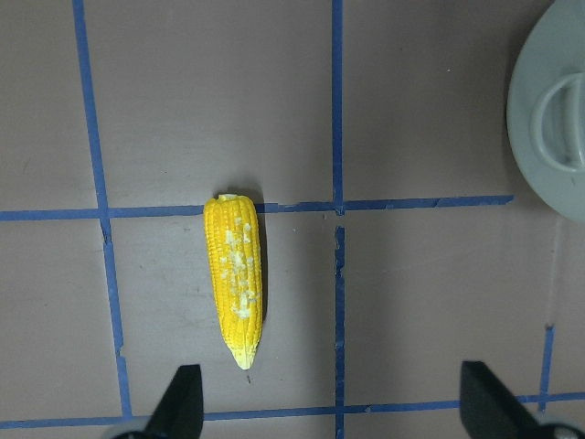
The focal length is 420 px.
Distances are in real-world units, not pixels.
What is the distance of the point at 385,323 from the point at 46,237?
366 mm

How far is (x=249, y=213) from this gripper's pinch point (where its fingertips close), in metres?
0.251

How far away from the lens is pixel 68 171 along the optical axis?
416 millimetres

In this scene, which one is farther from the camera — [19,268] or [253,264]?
[19,268]

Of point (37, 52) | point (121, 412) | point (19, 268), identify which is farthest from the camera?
point (121, 412)

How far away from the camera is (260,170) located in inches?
16.74

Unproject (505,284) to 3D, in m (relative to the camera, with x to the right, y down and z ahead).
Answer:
(0.231, 0.070, 0.463)

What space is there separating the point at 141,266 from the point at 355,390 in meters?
0.274

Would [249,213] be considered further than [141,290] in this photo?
No

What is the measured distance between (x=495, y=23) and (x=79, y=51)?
395 mm

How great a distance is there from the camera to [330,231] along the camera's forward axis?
0.442 metres

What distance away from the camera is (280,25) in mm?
397

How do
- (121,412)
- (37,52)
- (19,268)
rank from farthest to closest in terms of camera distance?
(121,412) → (19,268) → (37,52)

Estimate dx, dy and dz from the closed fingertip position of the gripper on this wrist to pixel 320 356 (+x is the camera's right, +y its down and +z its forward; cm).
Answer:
(1.6, 9.3, 31.1)

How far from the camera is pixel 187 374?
13.7 cm

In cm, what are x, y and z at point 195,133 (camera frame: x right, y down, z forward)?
(-9.8, -8.5, 41.5)

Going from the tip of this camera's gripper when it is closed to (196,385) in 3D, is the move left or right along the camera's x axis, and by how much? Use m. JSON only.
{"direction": "left", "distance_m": 0.045}

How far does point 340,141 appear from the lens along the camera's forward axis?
423 millimetres

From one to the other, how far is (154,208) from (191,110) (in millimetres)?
105

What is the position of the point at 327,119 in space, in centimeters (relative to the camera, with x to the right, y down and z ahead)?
(3.2, -10.0, 41.7)

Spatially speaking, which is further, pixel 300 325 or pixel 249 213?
pixel 300 325

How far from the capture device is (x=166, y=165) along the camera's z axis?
419 mm

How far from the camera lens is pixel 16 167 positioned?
41.3cm

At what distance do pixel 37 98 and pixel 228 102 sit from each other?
0.181 m

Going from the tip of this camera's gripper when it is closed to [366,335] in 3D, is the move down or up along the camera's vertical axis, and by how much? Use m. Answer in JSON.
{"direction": "down", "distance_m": 0.069}

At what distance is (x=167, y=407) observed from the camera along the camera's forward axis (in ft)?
0.386

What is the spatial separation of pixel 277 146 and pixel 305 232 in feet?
0.304
